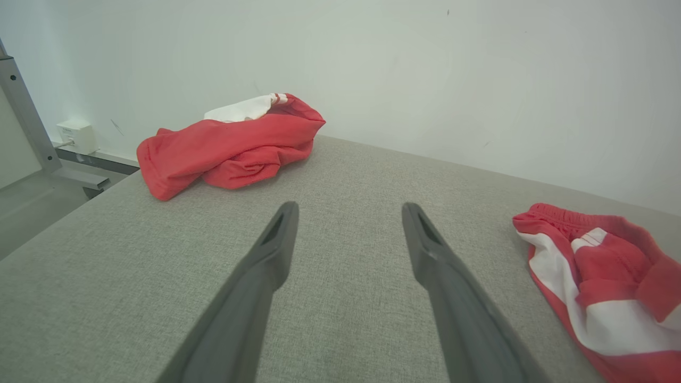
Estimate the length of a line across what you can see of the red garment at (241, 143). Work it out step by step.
Physical size ≈ 23.6 cm
Edges: (142, 175), (323, 118)
Size in pixels = √((323 - 142)² + (175 - 118)²) = 190 px
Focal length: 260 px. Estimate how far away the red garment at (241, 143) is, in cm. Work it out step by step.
Distance = focal length · physical size / size in pixels = 260 · 23.6 / 190 = 32.3 cm
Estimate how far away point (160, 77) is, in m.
0.664
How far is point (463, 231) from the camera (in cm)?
28.8
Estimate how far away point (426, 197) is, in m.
0.335
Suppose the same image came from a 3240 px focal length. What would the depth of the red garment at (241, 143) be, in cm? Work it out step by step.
Distance = focal length · physical size / size in pixels = 3240 · 23.6 / 190 = 402.4 cm
